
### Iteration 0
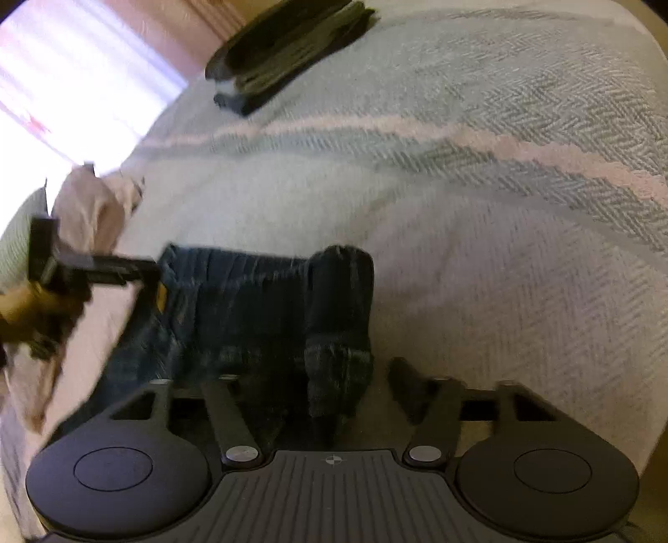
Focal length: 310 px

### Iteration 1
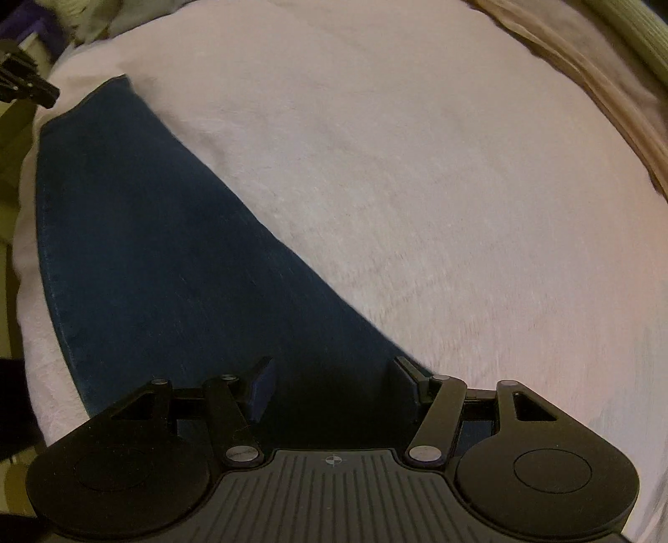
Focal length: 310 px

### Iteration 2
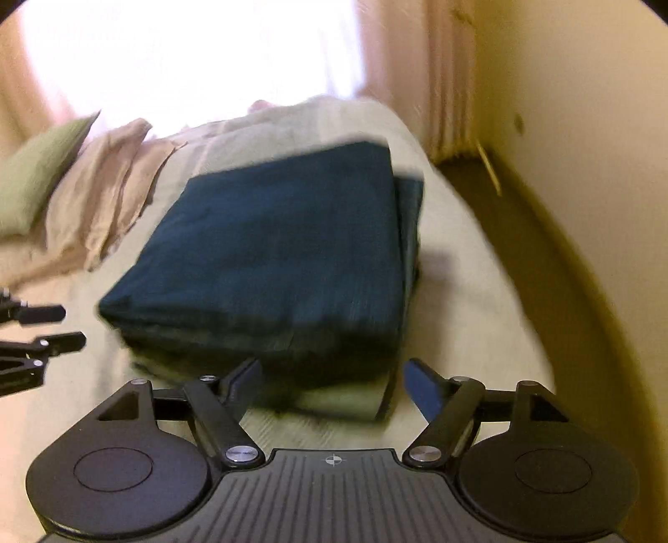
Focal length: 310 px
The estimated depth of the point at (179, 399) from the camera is 7.9 centimetres.
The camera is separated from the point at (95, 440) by 4.9 centimetres.
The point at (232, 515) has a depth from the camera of 4.0 centimetres.
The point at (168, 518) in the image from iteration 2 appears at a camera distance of 3.7 centimetres.
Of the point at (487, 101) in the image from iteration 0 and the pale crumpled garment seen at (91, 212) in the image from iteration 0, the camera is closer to the point at (487, 101) in the image from iteration 0.
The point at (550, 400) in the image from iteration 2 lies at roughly 7.4 centimetres from the camera.
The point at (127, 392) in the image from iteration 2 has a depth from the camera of 7.4 centimetres.
